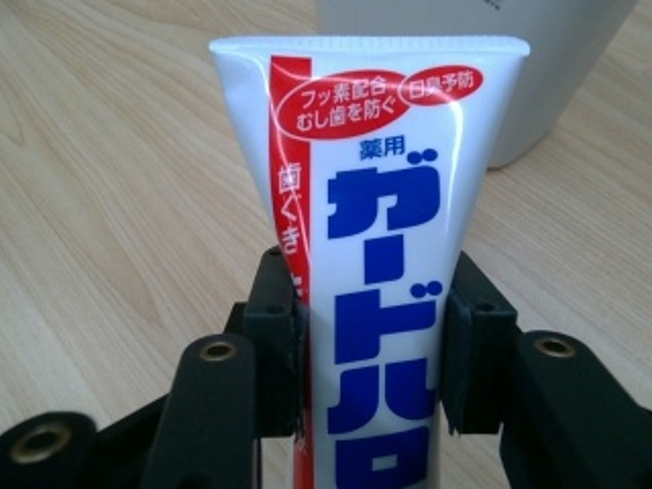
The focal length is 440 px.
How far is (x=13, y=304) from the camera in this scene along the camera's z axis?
210mm

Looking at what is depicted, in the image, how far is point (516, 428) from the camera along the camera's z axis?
69 mm

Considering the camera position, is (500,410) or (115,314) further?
(115,314)

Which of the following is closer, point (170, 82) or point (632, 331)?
point (632, 331)

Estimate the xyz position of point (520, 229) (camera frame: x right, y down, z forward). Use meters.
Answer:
(0.096, -0.008, 0.217)

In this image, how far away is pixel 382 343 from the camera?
81 millimetres

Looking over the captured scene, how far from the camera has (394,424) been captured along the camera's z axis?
0.277 ft

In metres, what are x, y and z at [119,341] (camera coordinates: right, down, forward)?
(-0.095, 0.044, 0.202)

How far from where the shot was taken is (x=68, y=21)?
0.295 m

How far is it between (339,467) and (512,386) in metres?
0.037

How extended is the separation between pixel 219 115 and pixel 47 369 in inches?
6.16

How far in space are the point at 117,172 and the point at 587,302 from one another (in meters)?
0.246

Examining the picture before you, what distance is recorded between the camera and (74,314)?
207mm

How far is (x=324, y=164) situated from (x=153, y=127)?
213mm

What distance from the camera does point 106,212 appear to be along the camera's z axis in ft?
0.756

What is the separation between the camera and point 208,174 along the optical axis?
0.238 m

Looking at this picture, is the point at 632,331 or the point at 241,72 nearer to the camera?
the point at 241,72

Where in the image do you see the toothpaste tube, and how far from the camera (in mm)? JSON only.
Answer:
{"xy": [373, 245], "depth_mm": 76}
